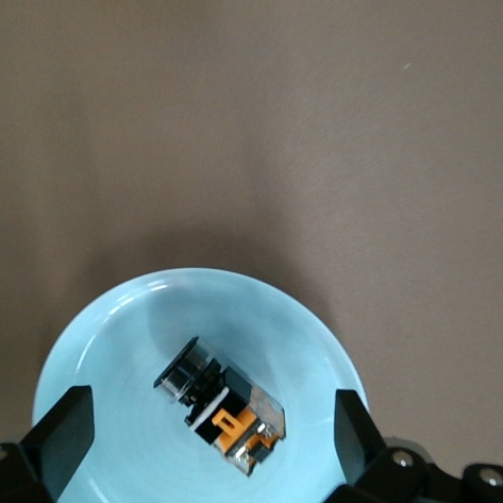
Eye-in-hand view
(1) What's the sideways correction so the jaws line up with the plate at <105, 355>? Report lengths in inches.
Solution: 2.7 to the left
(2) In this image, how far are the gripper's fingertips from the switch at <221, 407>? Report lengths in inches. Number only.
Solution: 1.6
